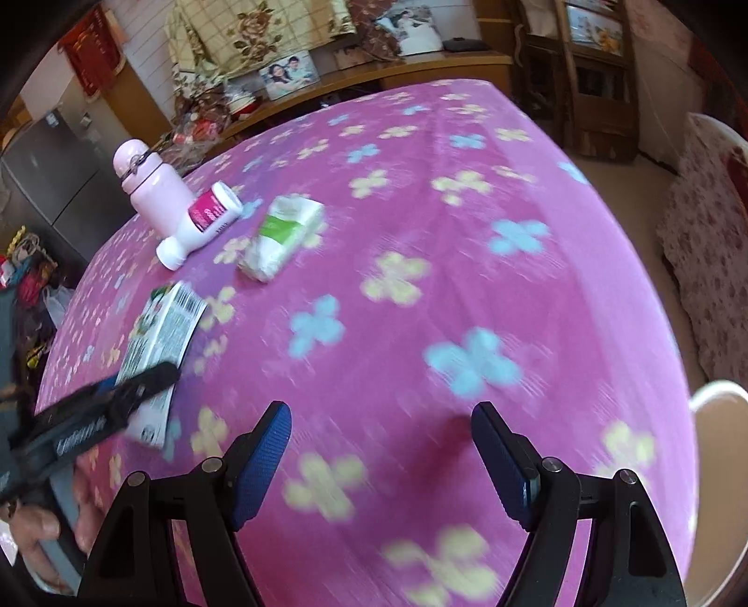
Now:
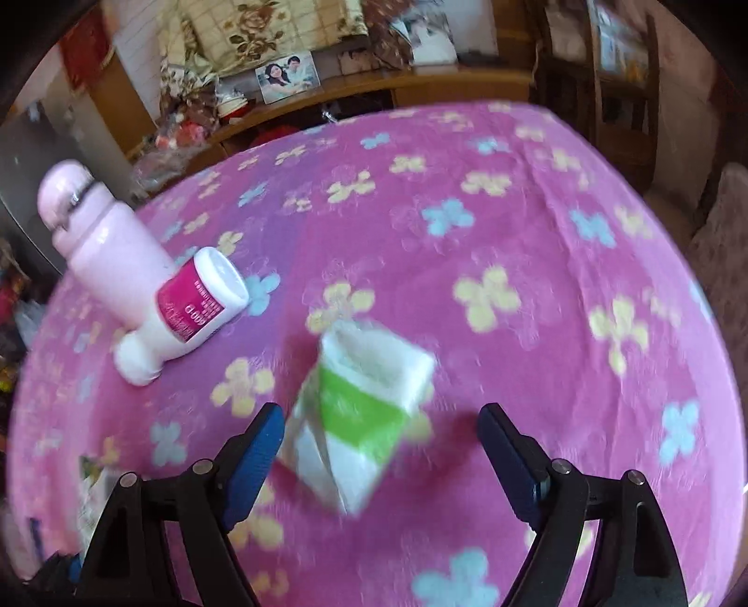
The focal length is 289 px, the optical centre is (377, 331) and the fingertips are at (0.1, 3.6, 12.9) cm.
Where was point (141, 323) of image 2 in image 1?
[177, 228]
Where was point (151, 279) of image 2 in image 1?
[183, 204]
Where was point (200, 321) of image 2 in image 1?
[213, 218]
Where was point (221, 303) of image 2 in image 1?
[226, 207]
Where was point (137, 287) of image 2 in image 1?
[174, 209]
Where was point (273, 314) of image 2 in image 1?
[256, 217]
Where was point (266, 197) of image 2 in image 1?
[260, 164]
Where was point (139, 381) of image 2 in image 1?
[173, 265]
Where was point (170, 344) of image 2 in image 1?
[194, 236]
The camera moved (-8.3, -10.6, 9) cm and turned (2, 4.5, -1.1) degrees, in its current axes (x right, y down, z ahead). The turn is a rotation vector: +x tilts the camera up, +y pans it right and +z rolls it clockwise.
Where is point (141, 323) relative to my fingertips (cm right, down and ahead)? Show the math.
In image 1: (177, 228)
Lens distortion: too large to triangulate
Depth by eye: about 14.6 cm
Right of the camera: about -15.8 cm
Down from the camera: about -0.6 cm
Offset = (right, down, depth) - fingertips = (-15.8, -0.6, 14.6) - (0.1, 3.6, 12.9) = (-15.9, -4.2, 1.7) cm
Between the fingers? no
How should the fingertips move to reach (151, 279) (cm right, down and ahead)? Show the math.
In image 1: (183, 204)
Lens distortion: too large to triangulate
Depth by eye: about 15.7 cm
Right of the camera: about -16.1 cm
Down from the camera: about -3.8 cm
Offset = (right, down, depth) - fingertips = (-16.1, -3.8, 15.7) - (0.1, 3.6, 12.9) = (-16.2, -7.4, 2.8) cm
Between the fingers? no
